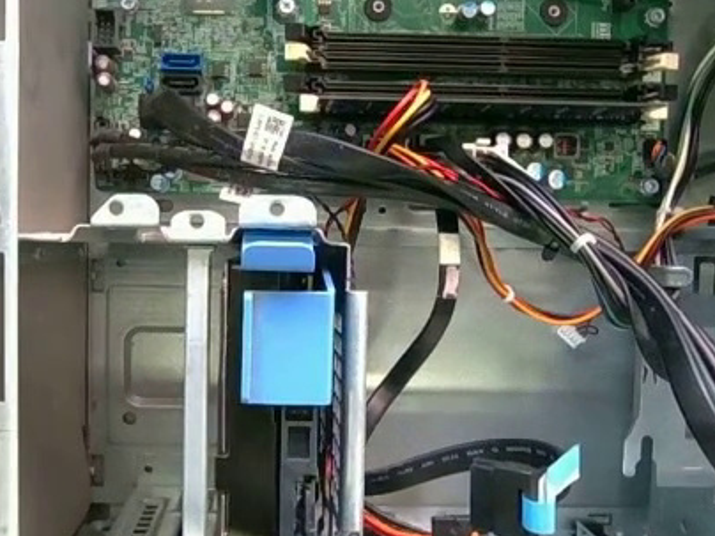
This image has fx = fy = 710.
Would you say the spot at x=505, y=241 is behind the spot at x=68, y=386, depth-wise, from the camera's view? -> Yes.
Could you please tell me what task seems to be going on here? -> Someone or something appears to be working on the inside of an opened desktop computer.
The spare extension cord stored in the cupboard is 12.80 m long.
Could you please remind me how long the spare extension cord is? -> The spare extension cord is 12.80 m long.
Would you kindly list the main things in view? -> Circuit board, memory slots, cables, blue plastic pieces, metal case
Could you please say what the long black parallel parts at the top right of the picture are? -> Memory slots
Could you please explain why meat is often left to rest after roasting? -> Resting lets the juices settle back through the meat so that it stays moist when it is carved.
What's the range from the camera to the spot at x=547, y=490? -> 14.4 cm.
